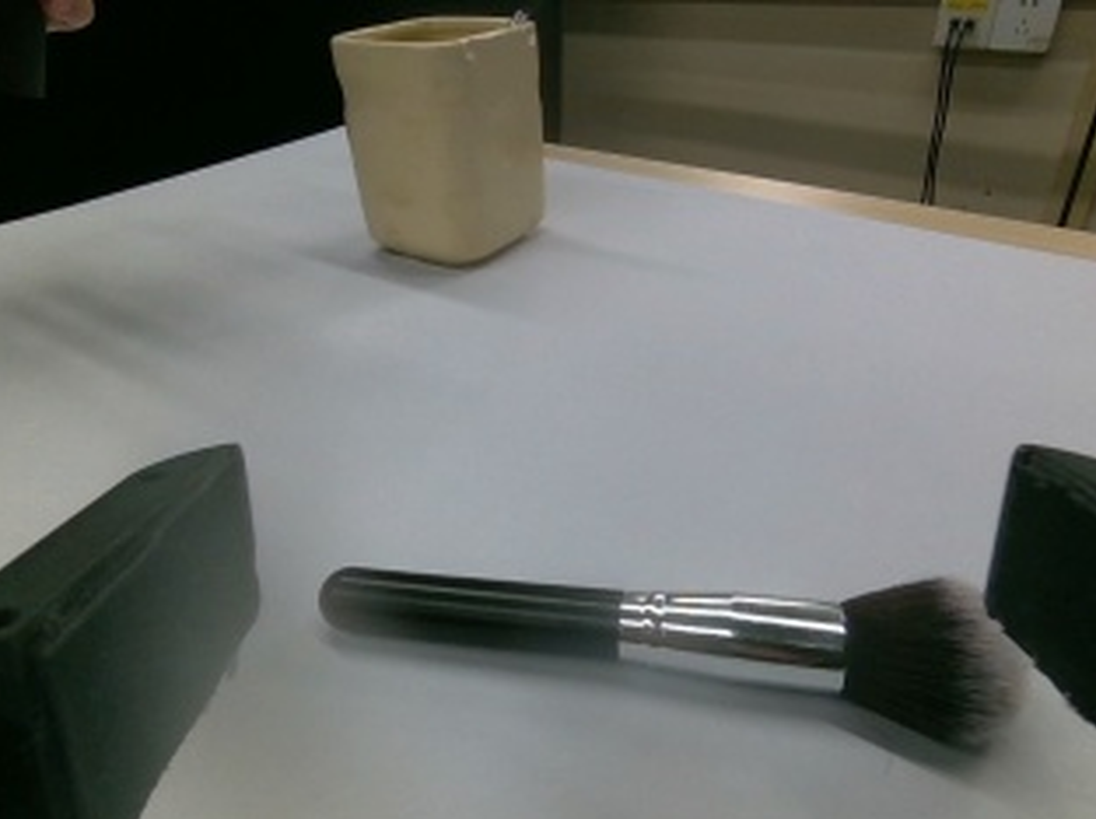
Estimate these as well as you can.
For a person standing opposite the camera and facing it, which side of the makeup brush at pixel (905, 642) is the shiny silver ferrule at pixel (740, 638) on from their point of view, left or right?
Right
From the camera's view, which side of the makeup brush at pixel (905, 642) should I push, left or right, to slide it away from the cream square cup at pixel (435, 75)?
Left
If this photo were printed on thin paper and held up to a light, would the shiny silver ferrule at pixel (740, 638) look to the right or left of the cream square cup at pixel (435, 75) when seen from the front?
Right
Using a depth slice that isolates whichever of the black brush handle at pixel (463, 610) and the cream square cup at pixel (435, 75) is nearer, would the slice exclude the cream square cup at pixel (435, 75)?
Yes
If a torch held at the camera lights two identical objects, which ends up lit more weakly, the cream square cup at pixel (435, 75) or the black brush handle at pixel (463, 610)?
The cream square cup
